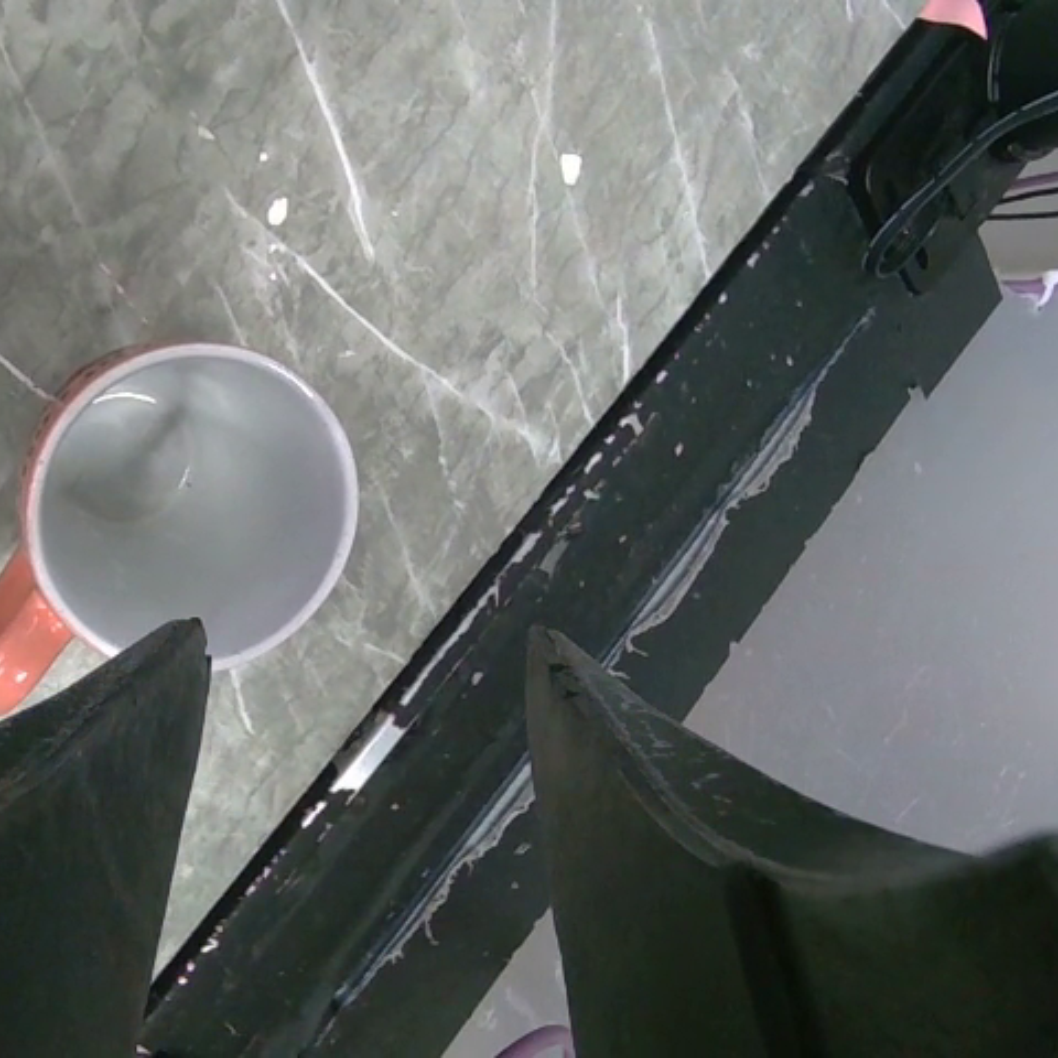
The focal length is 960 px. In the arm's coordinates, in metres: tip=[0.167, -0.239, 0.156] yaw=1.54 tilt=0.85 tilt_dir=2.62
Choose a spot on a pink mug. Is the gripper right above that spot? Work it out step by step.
Pink mug: pixel (188, 508)
Where the gripper would land: (151, 523)
Gap right in the picture ~ 0.010 m
Gap up in the picture ~ 0.004 m
Picture right, in the arm's axes = (cos(yaw), sin(yaw)) = (cos(1.54), sin(1.54)) = (0.031, 1.000)
Picture up, in the arm's axes = (-sin(yaw), cos(yaw)) = (-1.000, 0.031)
Move = gap right * picture right + gap up * picture up = 0.010 * (0.031, 1.000) + 0.004 * (-1.000, 0.031) = (-0.004, 0.010) m
Target = tip + move = (0.167, -0.239) + (-0.004, 0.010) = (0.163, -0.229) m
Distance to move = sqrt((-0.004)**2 + 0.010**2) = 0.011 m
Lined up (within 0.02 m)? 0.011 < 0.02, so yes
